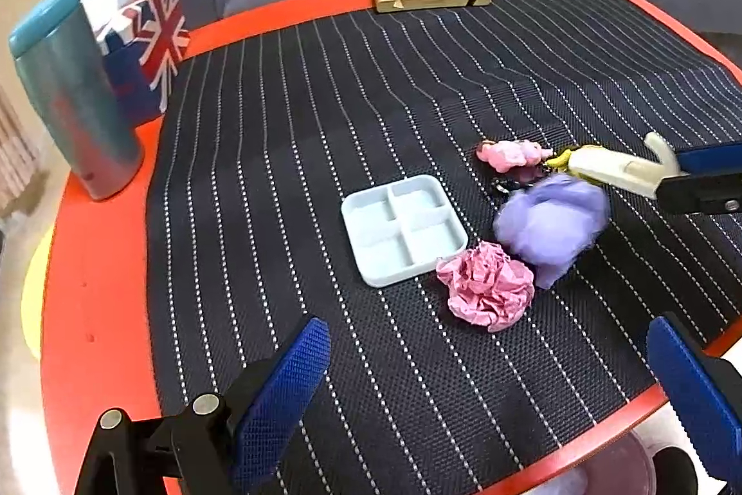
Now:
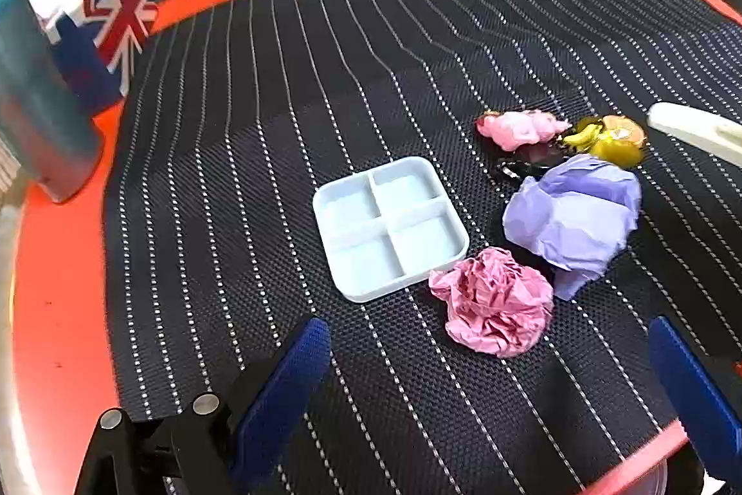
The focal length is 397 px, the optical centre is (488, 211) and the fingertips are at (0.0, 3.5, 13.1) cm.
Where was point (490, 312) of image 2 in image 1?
[483, 288]
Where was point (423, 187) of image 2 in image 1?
[431, 198]
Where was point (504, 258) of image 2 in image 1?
[495, 249]
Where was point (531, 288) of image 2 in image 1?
[516, 271]
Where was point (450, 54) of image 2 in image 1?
[455, 92]
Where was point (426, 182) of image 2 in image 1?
[434, 195]
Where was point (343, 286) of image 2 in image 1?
[364, 273]
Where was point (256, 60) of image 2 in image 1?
[287, 89]
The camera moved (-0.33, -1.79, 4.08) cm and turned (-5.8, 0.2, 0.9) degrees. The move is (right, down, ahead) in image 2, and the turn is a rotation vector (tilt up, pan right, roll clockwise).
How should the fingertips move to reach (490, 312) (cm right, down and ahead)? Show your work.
In image 1: (483, 288)
Lens distortion: small
Without the rotation = (483, 288) rotated by (5.8, -0.2, -0.9) degrees = (483, 247)
Disparity in y = 247 − 312 = -65 px
Pixels from centre = 247 − 211 = 36 px
Depth = (focal length × move down − pixels from centre × move ahead) ÷ disparity = (397 × (-1.79) − 36 × 4.08) ÷ (-65) = (-710.63 − 146.88) ÷ (-65) = -857.51 ÷ (-65) = 13.2 cm
Right of the camera = (x − centre x) × depth ÷ focal length = (490 − 488) × 13.2 ÷ 397 = 0.1 cm
Down from the camera = (y − centre y) × depth ÷ focal length = (312 − 211) × 13.2 ÷ 397 = 3.4 cm
Offset = (right, down, depth) − fingertips = (0.1, 3.4, 13.2) − (0.0, 3.5, 13.1) = (0.1, -0.1, 0.1) cm
If I closed now, would that point be between the fingertips? yes
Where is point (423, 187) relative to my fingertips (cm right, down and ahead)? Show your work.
In image 1: (431, 198)
Lens distortion: small
Without the rotation = (431, 198) rotated by (5.8, -0.2, -0.9) degrees = (429, 158)
Disparity in y = 158 − 187 = -29 px
Pixels from centre = 158 − 211 = -53 px
Depth = (focal length × move down − pixels from centre × move ahead) ÷ disparity = (397 × (-1.79) − (-53) × 4.08) ÷ (-29) = (-710.63 − (-216.24)) ÷ (-29) = -494.39 ÷ (-29) = 17.0 cm
Right of the camera = (x − centre x) × depth ÷ focal length = (423 − 488) × 17.0 ÷ 397 = -2.8 cm
Down from the camera = (y − centre y) × depth ÷ focal length = (187 − 211) × 17.0 ÷ 397 = -1.0 cm
Offset = (right, down, depth) − fingertips = (-2.8, -1.0, 17.0) − (0.0, 3.5, 13.1) = (-2.8, -4.5, 3.9) cm
If I closed now, would that point be between the fingertips? no
